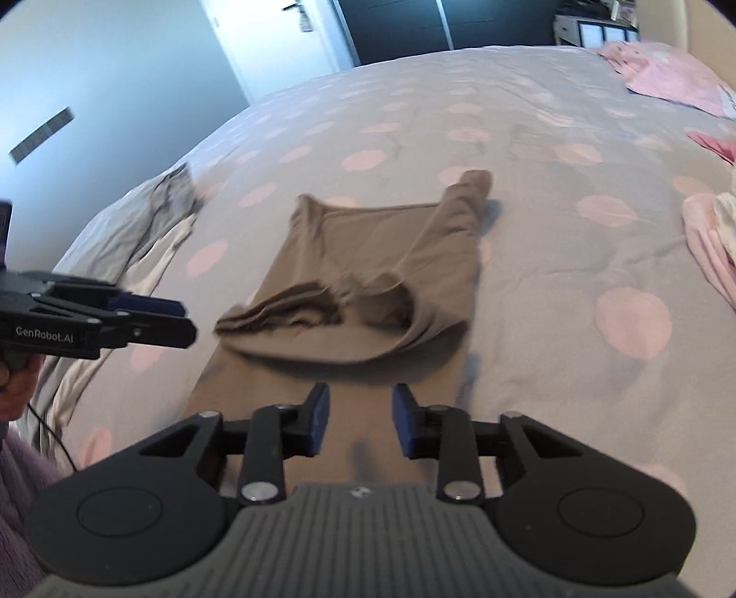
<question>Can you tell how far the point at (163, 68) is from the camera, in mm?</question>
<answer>1544 mm</answer>
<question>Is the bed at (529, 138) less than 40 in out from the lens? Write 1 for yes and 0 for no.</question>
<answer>1</answer>
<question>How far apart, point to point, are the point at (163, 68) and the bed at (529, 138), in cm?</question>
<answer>232.0 cm</answer>
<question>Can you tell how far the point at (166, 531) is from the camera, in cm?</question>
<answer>4.2 cm</answer>
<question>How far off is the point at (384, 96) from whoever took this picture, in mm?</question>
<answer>763 mm</answer>
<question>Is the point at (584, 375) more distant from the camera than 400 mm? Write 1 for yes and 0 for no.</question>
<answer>0</answer>
